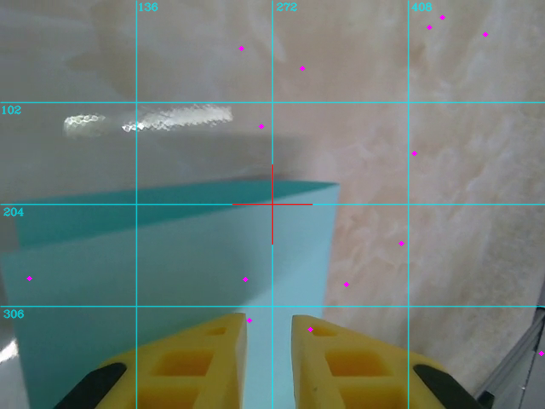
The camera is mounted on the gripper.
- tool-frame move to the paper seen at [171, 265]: left by 2.5 centimetres, up by 2.1 centimetres and forward by 0.1 centimetres
